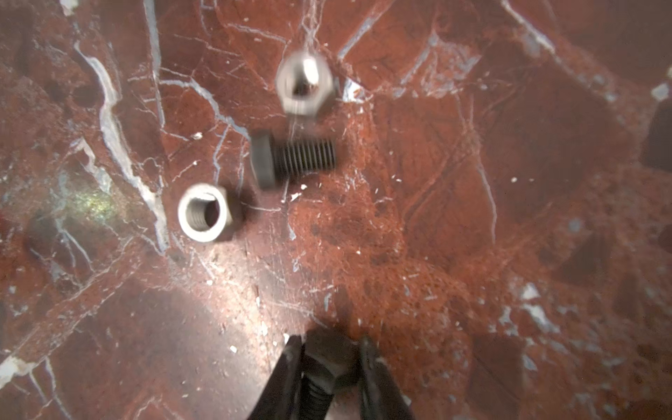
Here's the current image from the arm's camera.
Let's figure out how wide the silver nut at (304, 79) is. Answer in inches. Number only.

1.0

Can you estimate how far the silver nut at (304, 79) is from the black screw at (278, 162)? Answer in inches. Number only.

1.6

